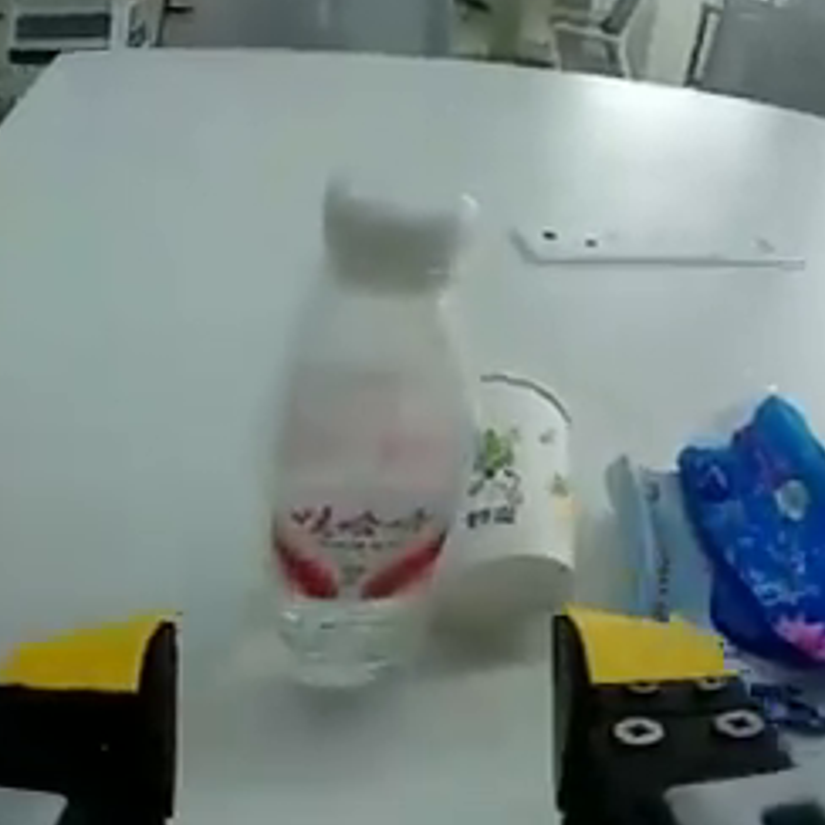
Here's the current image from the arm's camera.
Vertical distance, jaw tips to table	0.12 metres.
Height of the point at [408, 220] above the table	0.17 metres.
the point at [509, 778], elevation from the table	0.00 metres.
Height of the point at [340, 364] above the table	0.14 metres.
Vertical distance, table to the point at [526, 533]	0.05 metres.
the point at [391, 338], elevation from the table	0.14 metres.
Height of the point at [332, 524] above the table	0.10 metres.
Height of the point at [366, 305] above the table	0.15 metres.
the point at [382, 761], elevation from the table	0.00 metres.
